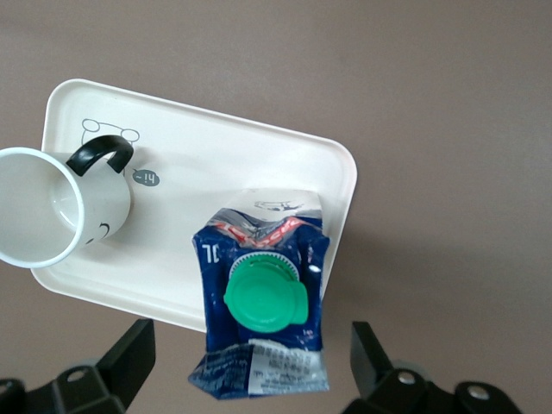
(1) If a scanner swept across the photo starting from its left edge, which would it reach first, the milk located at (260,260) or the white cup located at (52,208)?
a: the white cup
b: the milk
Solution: a: the white cup
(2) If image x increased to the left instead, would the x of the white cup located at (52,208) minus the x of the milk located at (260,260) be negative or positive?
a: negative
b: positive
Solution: b: positive
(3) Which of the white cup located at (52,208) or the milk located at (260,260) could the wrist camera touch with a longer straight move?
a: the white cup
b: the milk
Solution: a: the white cup
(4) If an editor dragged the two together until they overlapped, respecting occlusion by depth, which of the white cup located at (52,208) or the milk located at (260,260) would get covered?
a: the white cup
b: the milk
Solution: a: the white cup
